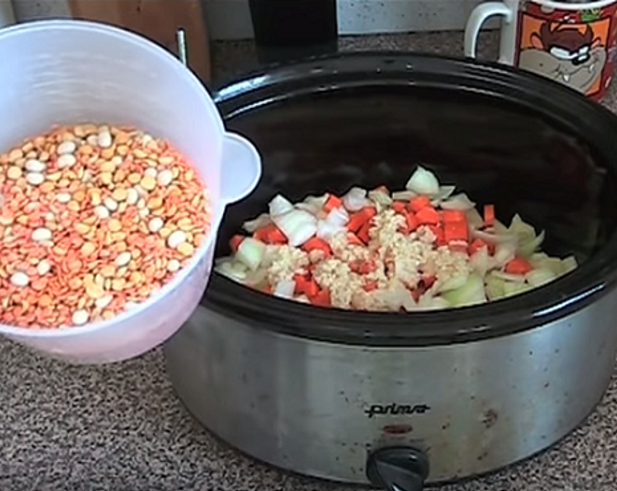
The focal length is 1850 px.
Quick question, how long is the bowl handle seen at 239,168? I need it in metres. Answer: 0.04 metres.
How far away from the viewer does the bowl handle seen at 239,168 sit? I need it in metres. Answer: 1.06 metres.
